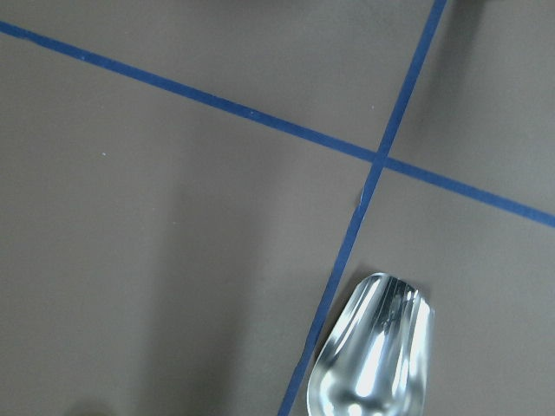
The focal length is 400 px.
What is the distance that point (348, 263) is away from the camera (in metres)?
0.365

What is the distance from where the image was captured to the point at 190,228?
372 mm

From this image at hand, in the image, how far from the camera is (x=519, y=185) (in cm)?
35.2

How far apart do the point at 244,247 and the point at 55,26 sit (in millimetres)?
268

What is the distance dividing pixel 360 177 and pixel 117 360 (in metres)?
0.287

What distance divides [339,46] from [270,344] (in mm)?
278

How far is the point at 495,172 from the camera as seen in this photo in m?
0.352

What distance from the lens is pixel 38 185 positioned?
1.238ft

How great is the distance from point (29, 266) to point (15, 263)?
0.049ft

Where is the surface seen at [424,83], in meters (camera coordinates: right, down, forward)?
(0.128, -0.108, 0.351)

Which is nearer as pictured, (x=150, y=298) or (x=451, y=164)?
(x=451, y=164)

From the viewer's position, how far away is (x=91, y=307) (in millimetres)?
382

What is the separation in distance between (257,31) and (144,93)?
0.116 meters

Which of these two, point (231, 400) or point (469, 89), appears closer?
point (469, 89)

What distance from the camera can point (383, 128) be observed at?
35.6cm

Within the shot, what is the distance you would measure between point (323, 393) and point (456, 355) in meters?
0.126

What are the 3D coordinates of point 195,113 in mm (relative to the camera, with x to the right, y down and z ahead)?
(-76, -84, 365)

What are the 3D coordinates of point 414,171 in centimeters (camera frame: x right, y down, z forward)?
(12.1, -3.2, 35.6)

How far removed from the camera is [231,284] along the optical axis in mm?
373

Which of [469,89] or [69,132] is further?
[69,132]

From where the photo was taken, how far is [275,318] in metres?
0.372
